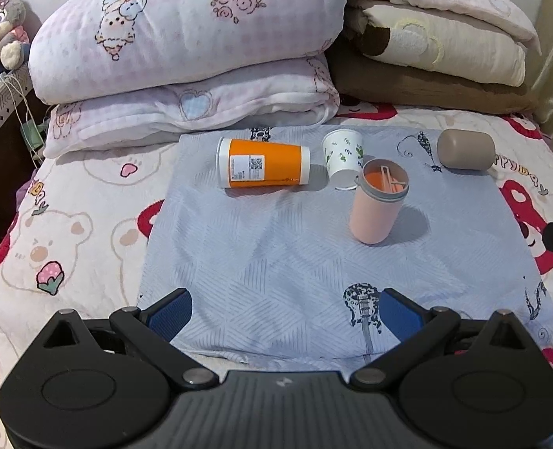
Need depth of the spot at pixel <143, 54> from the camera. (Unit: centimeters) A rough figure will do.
40 cm
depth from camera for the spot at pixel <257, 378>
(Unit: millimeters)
61 mm
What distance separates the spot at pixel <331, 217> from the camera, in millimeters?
430 mm
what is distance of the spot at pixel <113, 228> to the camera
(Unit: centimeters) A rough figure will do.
45 cm
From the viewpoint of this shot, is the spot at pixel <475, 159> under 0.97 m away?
Yes
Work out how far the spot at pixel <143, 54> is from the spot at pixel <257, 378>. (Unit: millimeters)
517 mm
